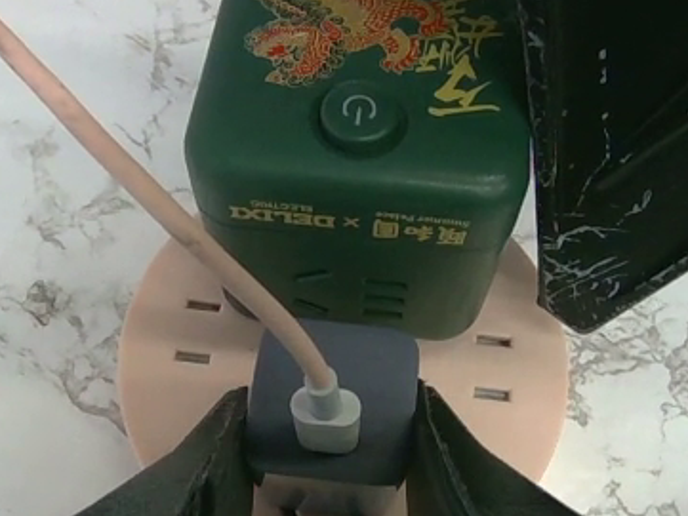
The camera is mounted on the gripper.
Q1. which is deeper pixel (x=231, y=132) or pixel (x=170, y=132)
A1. pixel (x=170, y=132)

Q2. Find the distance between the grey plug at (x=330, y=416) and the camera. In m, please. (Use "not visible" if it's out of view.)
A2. 0.120

